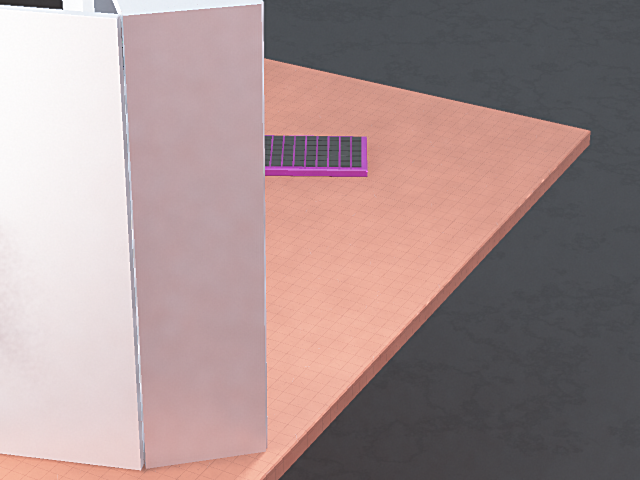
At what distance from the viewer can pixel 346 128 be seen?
9.847 feet

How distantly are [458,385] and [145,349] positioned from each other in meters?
1.500

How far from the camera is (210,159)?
1.955 metres

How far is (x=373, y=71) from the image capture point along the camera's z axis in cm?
484.0

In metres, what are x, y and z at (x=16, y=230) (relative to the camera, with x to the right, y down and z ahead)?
(-0.351, -0.011, 1.993)

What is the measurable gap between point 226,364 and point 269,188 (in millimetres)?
747

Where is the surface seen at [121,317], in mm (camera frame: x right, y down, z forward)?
(-233, 91, 2025)

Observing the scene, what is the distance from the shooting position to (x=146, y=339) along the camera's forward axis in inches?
80.61

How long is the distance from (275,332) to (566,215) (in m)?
1.813

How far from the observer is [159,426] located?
2.112m

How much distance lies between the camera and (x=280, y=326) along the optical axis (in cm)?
243.1

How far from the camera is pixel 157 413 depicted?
210.2 cm

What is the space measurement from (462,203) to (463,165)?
0.136m

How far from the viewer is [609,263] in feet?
12.795

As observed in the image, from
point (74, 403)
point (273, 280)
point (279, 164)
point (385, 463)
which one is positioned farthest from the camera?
point (385, 463)

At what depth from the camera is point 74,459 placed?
214.0 centimetres

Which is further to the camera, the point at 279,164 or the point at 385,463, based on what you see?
the point at 385,463

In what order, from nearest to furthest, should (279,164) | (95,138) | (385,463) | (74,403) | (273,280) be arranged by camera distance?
(95,138) → (74,403) → (273,280) → (279,164) → (385,463)

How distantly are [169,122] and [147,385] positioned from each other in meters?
0.347

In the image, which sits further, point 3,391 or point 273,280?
point 273,280

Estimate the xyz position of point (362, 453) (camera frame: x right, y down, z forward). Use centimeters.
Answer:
(8.0, 40.3, 326.0)

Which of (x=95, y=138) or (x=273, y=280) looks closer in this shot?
(x=95, y=138)

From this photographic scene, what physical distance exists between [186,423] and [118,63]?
1.609ft
